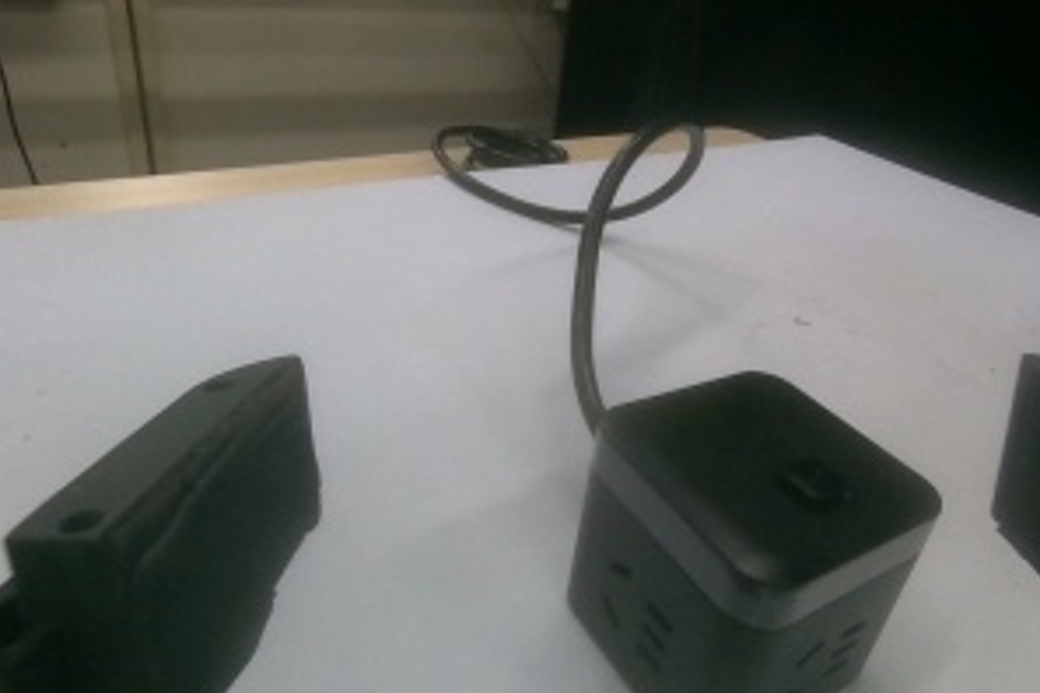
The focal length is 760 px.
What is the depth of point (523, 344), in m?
0.302
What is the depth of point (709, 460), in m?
0.161
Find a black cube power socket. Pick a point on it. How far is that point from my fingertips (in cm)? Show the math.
Where the fingertips would meet: at (642, 390), depth ≈ 11.4 cm
Black cube power socket: at (754, 526), depth ≈ 14.5 cm
Ahead = object depth − fingertip depth = 14.5 − 11.4 = 3.1 cm
Right of the fingertips ≈ 2.4 cm
Down from the fingertips ≈ 2.8 cm
Distance = √(ahead² + right² + down²) = √(3.1² + 2.4² + 2.8²) = 4.8 cm
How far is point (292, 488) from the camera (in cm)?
8.1
